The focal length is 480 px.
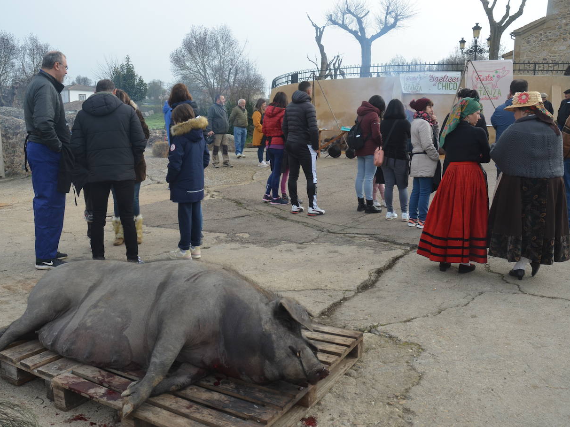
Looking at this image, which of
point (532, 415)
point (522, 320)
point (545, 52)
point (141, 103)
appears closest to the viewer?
point (532, 415)

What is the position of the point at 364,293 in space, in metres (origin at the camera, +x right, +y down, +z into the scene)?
(0.74, 0.75, 4.53)

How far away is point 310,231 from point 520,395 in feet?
14.5

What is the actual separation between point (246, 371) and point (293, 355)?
297mm

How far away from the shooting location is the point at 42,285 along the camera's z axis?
3.15 m

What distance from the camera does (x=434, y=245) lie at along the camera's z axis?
16.5ft

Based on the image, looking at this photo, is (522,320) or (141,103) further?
(141,103)

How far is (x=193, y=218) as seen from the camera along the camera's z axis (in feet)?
18.0

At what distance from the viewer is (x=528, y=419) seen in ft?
8.49

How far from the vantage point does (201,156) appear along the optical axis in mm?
5372

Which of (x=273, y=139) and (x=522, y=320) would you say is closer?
(x=522, y=320)

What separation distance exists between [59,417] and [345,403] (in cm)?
158

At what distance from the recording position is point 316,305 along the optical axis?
422cm

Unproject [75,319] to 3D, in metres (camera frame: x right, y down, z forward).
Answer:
(-1.32, 0.67, 3.01)

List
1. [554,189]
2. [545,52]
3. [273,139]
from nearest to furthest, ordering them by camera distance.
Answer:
[554,189], [273,139], [545,52]

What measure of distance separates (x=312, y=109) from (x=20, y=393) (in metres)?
5.83

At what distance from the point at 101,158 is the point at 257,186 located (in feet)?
19.8

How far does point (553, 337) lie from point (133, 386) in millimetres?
2971

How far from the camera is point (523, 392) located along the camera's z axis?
2.85 meters

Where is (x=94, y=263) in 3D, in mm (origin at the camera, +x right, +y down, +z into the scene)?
(-1320, 346, 3305)

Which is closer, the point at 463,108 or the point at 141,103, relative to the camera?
the point at 463,108

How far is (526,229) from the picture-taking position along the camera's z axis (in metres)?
4.69

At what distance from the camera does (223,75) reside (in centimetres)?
4024
